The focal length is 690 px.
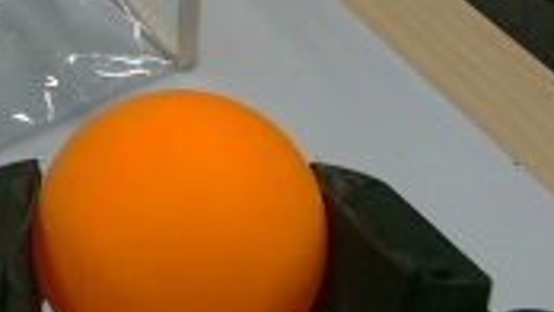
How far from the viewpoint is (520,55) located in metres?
0.462

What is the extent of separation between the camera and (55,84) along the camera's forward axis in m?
0.332

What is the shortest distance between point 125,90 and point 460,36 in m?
0.221

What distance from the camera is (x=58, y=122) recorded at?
12.57 inches

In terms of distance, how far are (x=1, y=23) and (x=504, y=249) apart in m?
0.269

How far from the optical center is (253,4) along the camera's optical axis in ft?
1.314

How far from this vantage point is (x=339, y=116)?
0.367 meters

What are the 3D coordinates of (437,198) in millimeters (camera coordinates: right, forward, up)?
(73, 352, -21)

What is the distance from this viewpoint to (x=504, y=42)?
465 mm

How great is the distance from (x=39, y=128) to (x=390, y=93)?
0.183m

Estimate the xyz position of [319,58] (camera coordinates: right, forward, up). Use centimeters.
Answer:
(2.0, 38.7, 5.2)

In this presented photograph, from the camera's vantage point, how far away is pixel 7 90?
321 mm

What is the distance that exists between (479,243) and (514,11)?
128.2 cm

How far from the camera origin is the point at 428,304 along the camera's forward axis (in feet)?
0.242

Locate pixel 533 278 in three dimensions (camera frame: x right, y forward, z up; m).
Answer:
(0.110, 0.338, -0.055)

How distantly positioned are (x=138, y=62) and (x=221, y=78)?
0.043m

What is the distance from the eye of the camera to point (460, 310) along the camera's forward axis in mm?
75
